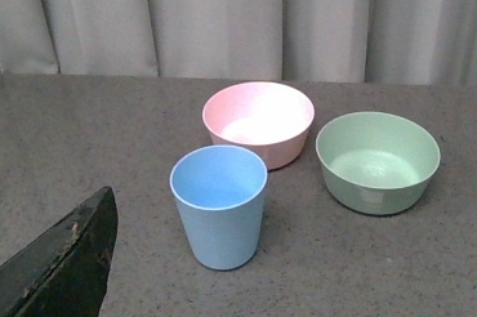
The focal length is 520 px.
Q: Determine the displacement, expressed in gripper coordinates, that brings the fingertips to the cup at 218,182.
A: 59 mm left, then 230 mm down, then 273 mm forward.
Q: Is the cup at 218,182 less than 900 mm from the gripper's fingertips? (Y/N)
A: Y.
